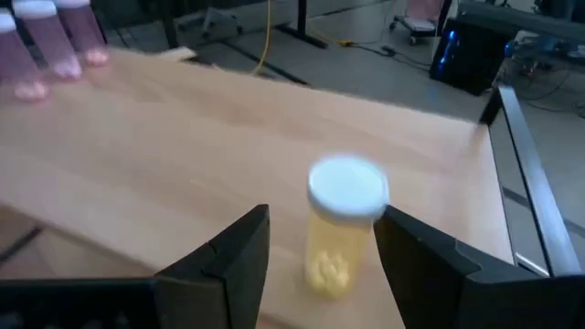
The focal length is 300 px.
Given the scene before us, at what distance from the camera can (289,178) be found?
0.600 feet

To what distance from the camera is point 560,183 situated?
167.0 cm

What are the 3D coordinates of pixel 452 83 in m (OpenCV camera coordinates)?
(1.293, -0.682, 2.487)

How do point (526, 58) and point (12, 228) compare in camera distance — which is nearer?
point (12, 228)

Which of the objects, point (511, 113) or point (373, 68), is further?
point (373, 68)

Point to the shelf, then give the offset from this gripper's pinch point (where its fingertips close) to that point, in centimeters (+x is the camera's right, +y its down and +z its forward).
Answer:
(183,145), offset (-8.9, -3.1, 9.2)

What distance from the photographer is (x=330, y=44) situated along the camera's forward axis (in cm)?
302.6

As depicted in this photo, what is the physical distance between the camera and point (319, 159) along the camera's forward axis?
7.76 inches

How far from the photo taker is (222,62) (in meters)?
2.591

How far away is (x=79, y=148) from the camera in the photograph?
7.73 inches

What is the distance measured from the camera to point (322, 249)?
4.33 inches

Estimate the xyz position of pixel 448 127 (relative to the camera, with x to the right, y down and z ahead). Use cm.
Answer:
(11.9, -2.9, 23.5)

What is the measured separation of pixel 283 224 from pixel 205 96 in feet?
0.484

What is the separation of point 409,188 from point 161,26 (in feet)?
12.191

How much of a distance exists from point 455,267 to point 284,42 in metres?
3.207

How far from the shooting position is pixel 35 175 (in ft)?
0.579

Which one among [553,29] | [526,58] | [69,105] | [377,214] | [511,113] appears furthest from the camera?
[526,58]

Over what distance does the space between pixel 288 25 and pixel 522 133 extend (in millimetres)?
3530

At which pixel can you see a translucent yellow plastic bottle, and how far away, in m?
(343,228), 0.095 m
